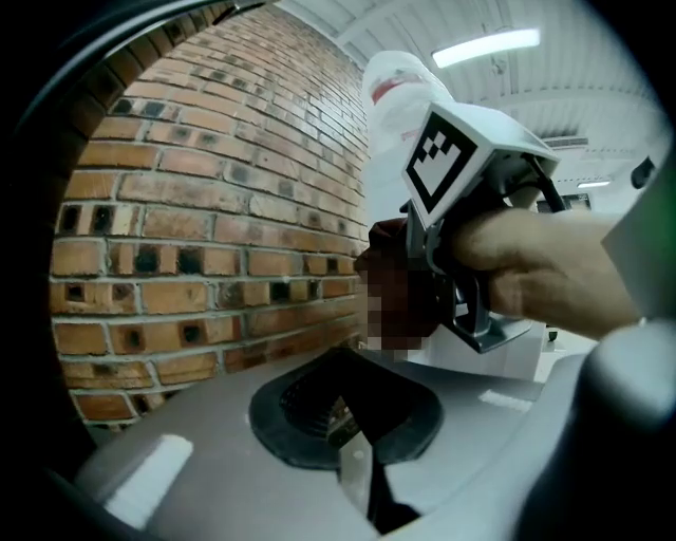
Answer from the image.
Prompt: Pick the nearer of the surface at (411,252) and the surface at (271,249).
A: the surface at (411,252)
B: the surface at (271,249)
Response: A

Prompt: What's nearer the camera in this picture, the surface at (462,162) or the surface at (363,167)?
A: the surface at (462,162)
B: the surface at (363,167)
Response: A

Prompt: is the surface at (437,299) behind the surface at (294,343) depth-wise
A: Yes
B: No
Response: B

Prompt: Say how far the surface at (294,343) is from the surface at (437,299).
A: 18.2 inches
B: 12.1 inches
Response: B

